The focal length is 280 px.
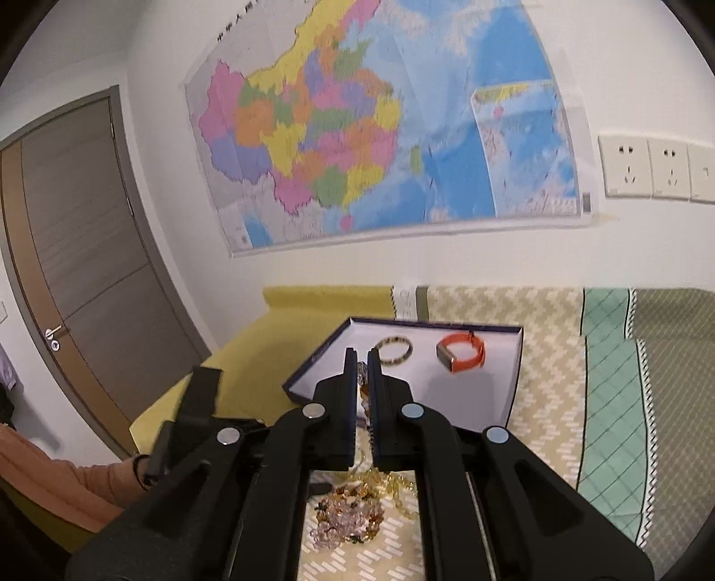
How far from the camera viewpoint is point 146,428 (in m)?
0.374

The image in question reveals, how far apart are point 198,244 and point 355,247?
0.781 meters

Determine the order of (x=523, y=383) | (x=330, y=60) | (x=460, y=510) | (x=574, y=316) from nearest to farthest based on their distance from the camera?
(x=460, y=510), (x=523, y=383), (x=574, y=316), (x=330, y=60)

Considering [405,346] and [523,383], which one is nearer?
[523,383]

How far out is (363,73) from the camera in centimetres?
34.5

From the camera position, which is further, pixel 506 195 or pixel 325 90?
pixel 325 90

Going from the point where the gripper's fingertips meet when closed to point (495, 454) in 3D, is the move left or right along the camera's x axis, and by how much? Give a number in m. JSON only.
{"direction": "right", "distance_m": 0.035}

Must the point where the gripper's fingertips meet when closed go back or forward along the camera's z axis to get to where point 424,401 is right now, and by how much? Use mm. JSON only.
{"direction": "forward", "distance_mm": 181}

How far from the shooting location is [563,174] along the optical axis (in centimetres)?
27.5

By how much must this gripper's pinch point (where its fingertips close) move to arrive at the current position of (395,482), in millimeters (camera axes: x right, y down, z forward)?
(35, 159, 95)

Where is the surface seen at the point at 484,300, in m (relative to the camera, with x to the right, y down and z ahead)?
(0.202, 0.021, 0.413)

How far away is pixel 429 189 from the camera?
1.317ft

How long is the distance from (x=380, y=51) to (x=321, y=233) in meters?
0.382

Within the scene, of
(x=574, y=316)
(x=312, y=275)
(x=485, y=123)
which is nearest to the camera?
(x=485, y=123)

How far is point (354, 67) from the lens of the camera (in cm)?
34.7

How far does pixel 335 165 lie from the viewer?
46.8 cm

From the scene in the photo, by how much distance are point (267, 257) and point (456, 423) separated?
2.063 feet

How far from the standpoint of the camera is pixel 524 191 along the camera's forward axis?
1.052ft

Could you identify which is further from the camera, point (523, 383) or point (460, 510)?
point (523, 383)

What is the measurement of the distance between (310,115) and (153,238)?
127.2cm

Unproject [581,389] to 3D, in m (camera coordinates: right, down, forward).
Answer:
(0.257, 0.118, 0.225)

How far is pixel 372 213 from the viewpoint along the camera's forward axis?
1.582 ft

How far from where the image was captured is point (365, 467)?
251 mm

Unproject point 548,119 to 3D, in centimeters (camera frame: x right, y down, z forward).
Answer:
(25.1, -22.3, 24.8)

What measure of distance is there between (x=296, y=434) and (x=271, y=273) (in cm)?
72.9

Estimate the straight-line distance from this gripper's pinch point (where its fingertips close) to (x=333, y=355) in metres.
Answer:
0.327

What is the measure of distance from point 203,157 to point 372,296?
2.230ft
